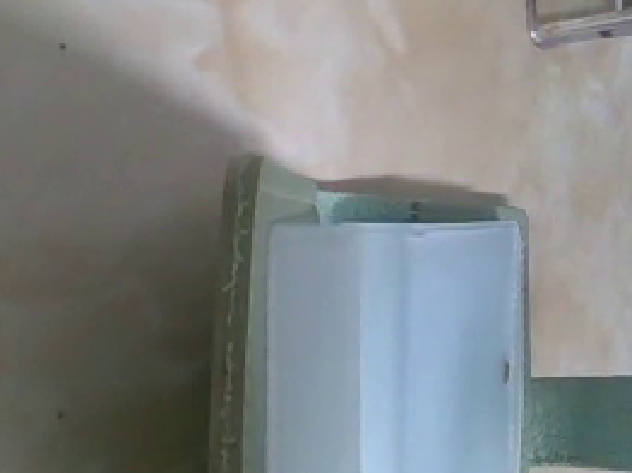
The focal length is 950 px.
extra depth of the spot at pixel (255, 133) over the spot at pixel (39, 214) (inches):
1.5
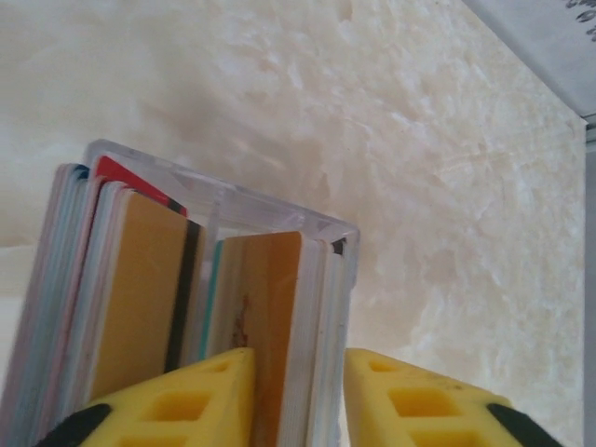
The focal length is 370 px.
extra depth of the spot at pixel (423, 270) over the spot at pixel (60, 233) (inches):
6.6
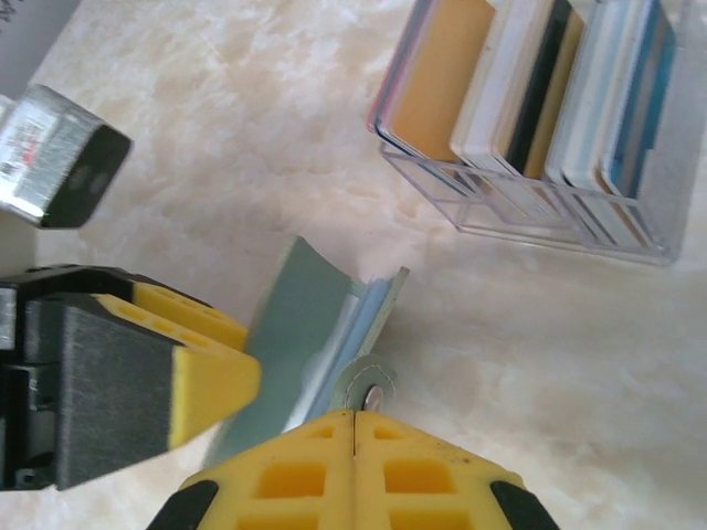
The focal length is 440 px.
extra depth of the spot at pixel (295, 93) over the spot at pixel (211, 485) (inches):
10.2
